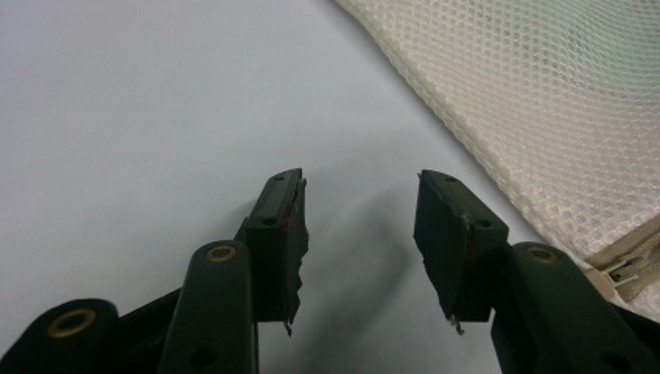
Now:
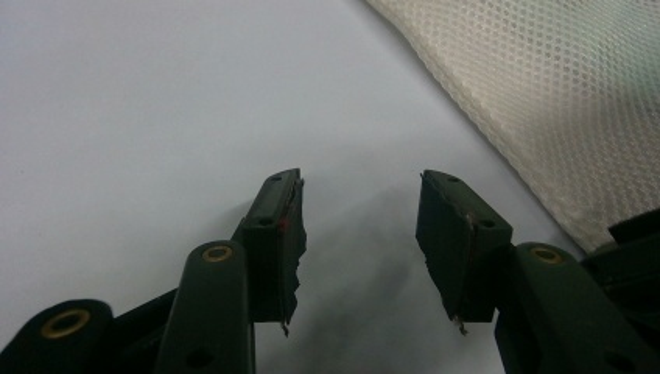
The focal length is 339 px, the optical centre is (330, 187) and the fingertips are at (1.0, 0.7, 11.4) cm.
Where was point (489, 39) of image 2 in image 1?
[455, 31]
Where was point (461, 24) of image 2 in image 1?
[424, 15]
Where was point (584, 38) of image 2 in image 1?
[553, 25]
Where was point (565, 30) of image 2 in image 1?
[534, 18]
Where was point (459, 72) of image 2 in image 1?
[424, 66]
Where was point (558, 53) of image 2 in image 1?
[526, 42]
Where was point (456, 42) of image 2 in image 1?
[420, 35]
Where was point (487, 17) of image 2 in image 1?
[452, 8]
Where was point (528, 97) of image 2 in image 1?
[496, 89]
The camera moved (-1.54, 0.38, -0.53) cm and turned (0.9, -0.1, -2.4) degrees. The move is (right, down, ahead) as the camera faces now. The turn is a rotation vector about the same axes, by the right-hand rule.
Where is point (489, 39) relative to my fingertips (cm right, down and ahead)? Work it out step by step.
Match in image 1: (455, 31)
Lens distortion: small
With the camera's turn undone = (455, 31) rotated by (-0.9, 0.1, 2.4) degrees = (461, 43)
Disparity in x = 461 - 489 = -28 px
Pixels from centre = 461 - 330 = 131 px
Depth = (focal length * move right - pixels from centre * move ahead) / disparity = (339 * (-1.54) - 131 * (-0.53)) / (-28) = (-522.06 - (-69.43)) / (-28) = -452.63 / (-28) = 16.2 cm
Right of the camera = (x - centre x) * depth / focal length = (489 - 330) * 16.2 / 339 = 7.6 cm
Down from the camera = (y - centre y) * depth / focal length = (39 - 187) * 16.2 / 339 = -7.1 cm
From the fingertips = (right, down, depth) - fingertips = (7.6, -7.1, 16.2) - (1.0, 0.7, 11.4) = (6.6, -7.8, 4.8) cm
Between the fingers? no
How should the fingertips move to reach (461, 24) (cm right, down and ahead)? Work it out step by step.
Match in image 1: (424, 15)
Lens distortion: small
With the camera's turn undone = (424, 15) rotated by (-0.9, 0.1, 2.4) degrees = (431, 26)
Disparity in x = 431 - 461 = -30 px
Pixels from centre = 431 - 330 = 101 px
Depth = (focal length * move right - pixels from centre * move ahead) / disparity = (339 * (-1.54) - 101 * (-0.53)) / (-30) = (-522.06 - (-53.53)) / (-30) = -468.53 / (-30) = 15.6 cm
Right of the camera = (x - centre x) * depth / focal length = (461 - 330) * 15.6 / 339 = 6.0 cm
Down from the camera = (y - centre y) * depth / focal length = (24 - 187) * 15.6 / 339 = -7.5 cm
From the fingertips = (right, down, depth) - fingertips = (6.0, -7.5, 15.6) - (1.0, 0.7, 11.4) = (5.0, -8.2, 4.2) cm
Between the fingers? no
